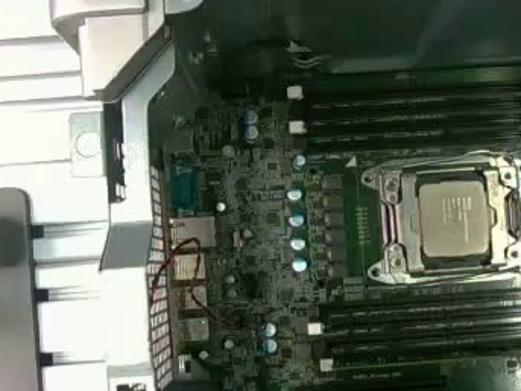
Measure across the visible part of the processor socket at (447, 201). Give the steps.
True size: about 7.1 cm
Endpoints: (445, 158), (453, 278)
Apparent size = sqrt((453 - 445)^2 + (278 - 158)^2) = 120 px
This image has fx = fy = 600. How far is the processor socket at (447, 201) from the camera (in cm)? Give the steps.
Depth = focal length * true size / apparent size = 600 * 7.1 / 120 = 35.5 cm
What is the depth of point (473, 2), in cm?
26.2
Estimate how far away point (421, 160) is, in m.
0.359
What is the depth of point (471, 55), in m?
0.350
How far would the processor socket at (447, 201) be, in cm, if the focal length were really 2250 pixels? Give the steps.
Depth = focal length * true size / apparent size = 2250 * 7.1 / 120 = 133.1 cm
